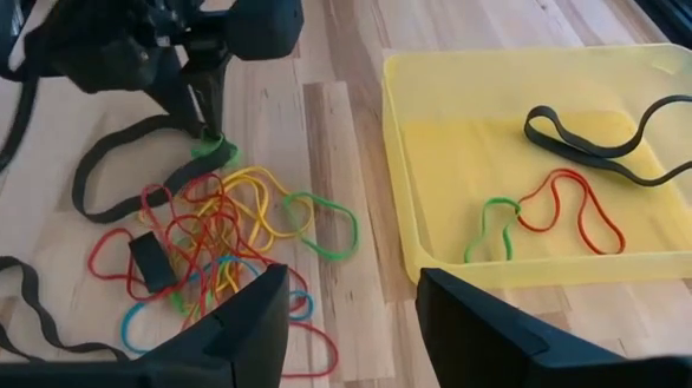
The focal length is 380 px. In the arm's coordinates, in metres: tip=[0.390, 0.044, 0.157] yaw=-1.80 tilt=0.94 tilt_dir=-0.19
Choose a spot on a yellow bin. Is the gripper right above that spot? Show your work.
Yellow bin: at (459, 94)
Going straight down, the gripper lands at: (350, 378)
Error right in the image ≈ 0.105 m
Error up in the image ≈ 0.228 m
Image right, in the arm's axes = (cos(yaw), sin(yaw)) = (cos(-1.80), sin(-1.80)) = (-0.227, -0.974)
Image up, in the arm's axes = (-sin(yaw), cos(yaw)) = (0.974, -0.227)
Move = error right × image right + error up × image up = 0.105 × (-0.227, -0.974) + 0.228 × (0.974, -0.227) = (0.198, -0.154) m
Target = tip + move = (0.390, 0.044) + (0.198, -0.154) = (0.588, -0.110) m
Distance to move = √(0.198² + (-0.154)²) = 0.251 m
Lined up (within 0.02 m)? 0.251 ≥ 0.02, so no
